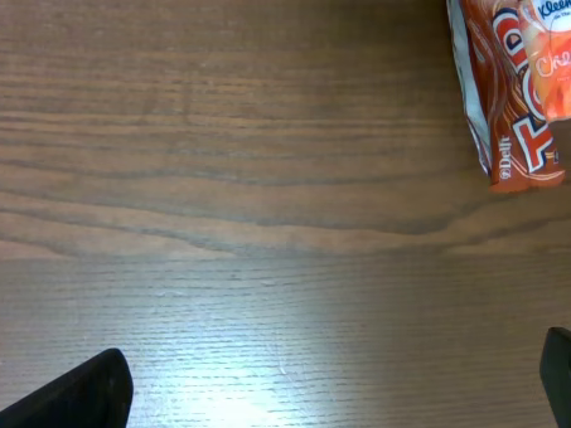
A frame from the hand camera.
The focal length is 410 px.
> Does the orange-red packet near (566, 25) appear on the left or right relative to the tool tip?
right
> What distance along the pointing axis separates the jaws from the orange-red packet near (566, 25) (millimeters)?
about 190 mm
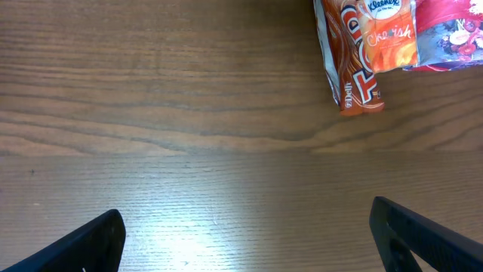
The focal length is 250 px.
> Does the orange-red packet near (385, 15) appear on the left or right relative to the tool tip?
right
> What distance along the pointing axis separates the jaws from the orange-red packet near (385, 15) (millimeters)?
about 190 mm
